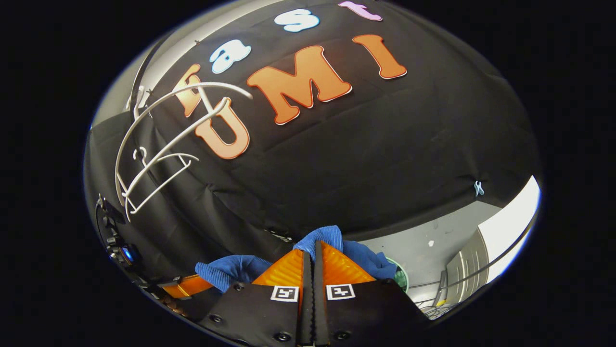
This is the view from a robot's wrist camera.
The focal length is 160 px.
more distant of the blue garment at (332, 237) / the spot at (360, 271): the blue garment at (332, 237)
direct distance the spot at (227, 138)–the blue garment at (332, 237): 780 millimeters
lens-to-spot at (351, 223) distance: 1025 millimeters
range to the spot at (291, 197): 912 millimeters
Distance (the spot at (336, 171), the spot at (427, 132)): 551 millimeters
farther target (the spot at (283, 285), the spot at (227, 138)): the spot at (227, 138)
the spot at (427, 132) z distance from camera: 585 millimeters
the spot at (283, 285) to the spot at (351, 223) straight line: 1046 millimeters
